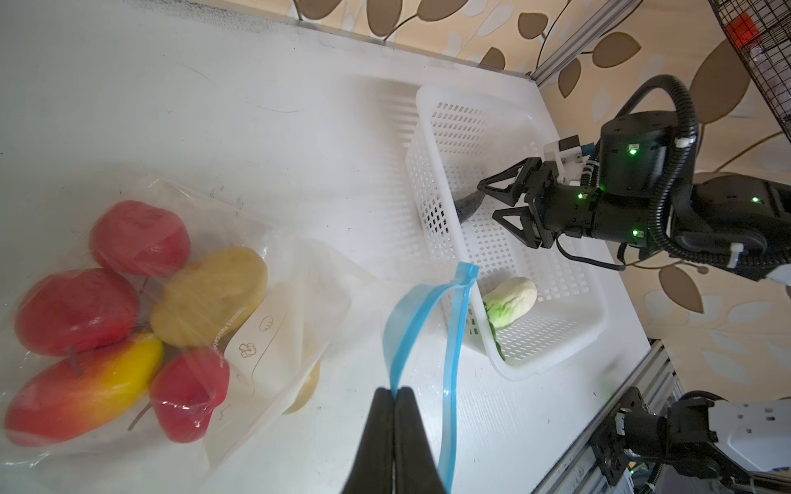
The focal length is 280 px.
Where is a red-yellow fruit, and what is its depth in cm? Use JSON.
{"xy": [85, 385], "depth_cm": 17.1}
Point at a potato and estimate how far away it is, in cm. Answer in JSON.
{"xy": [209, 294], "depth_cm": 22.6}
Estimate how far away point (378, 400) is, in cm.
8.5
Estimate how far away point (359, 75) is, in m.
0.448
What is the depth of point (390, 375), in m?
0.094
